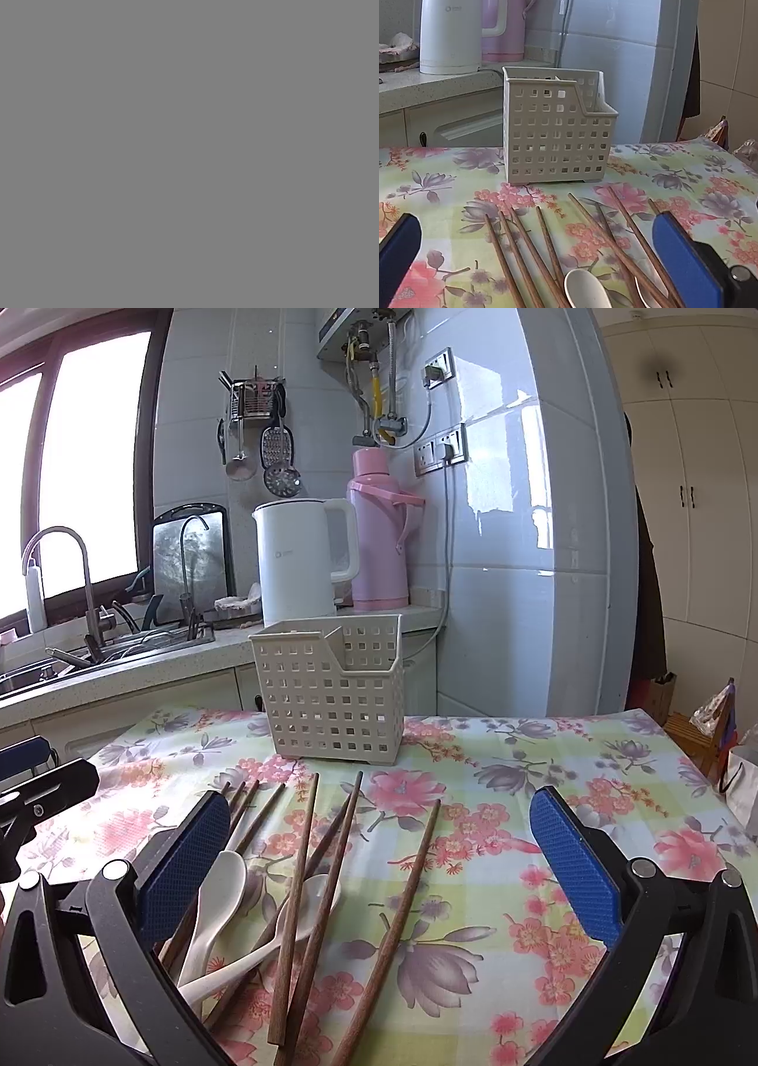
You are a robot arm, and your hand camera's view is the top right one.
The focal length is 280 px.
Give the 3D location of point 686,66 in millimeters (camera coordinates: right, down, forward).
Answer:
(373, -264, 787)

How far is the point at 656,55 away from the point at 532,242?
0.55m

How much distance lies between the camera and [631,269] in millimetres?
267

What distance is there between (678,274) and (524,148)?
285mm

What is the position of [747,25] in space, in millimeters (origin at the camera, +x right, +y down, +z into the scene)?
(1513, -1011, 1776)

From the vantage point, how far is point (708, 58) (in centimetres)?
204.5

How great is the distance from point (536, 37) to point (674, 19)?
0.42 metres

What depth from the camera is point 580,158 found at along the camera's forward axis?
1.277ft

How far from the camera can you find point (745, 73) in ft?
6.33

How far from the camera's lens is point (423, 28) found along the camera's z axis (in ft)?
1.69

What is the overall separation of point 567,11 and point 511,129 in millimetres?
539

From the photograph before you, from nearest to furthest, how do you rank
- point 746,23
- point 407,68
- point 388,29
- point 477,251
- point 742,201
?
point 477,251 < point 742,201 < point 407,68 < point 388,29 < point 746,23

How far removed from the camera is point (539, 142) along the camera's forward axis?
35.7 centimetres

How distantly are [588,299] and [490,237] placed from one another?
0.13 meters

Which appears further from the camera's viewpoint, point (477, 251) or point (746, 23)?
point (746, 23)

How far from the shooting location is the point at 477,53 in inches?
23.02

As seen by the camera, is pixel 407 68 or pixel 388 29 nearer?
pixel 407 68

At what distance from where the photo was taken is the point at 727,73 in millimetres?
2007

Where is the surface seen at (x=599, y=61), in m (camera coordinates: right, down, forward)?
(0.088, -0.246, 0.723)

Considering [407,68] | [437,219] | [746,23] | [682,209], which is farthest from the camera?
[746,23]

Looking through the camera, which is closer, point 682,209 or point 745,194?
point 682,209

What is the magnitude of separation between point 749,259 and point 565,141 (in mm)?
293

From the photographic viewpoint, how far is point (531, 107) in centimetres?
33.1
